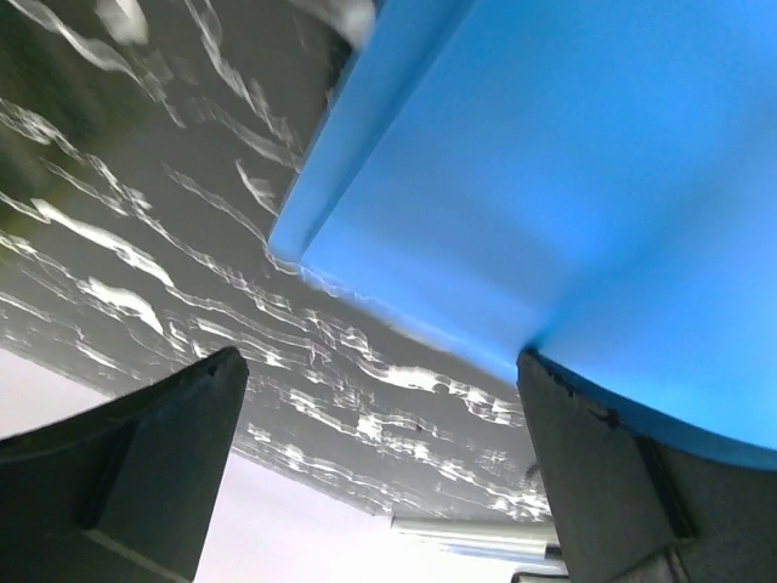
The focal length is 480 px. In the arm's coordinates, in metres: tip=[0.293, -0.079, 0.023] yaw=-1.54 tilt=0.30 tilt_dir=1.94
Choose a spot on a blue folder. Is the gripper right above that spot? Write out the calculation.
Blue folder: at (543, 175)
Going straight down, the gripper lands at: (398, 316)
Offset right in the picture ~ 0.029 m
Offset up in the picture ~ 0.069 m
Picture right, in the arm's axes = (cos(yaw), sin(yaw)) = (cos(-1.54), sin(-1.54)) = (0.031, -1.000)
Picture up, in the arm's axes = (-sin(yaw), cos(yaw)) = (1.000, 0.031)
Move = offset right * picture right + offset up * picture up = 0.029 * (0.031, -1.000) + 0.069 * (1.000, 0.031) = (0.070, -0.027) m
Goal = tip + move = (0.293, -0.079) + (0.070, -0.027) = (0.363, -0.106) m
Distance to move = sqrt(0.070**2 + (-0.027)**2) = 0.075 m
Lined up (within 0.02 m)? 0.075 >= 0.02, so no
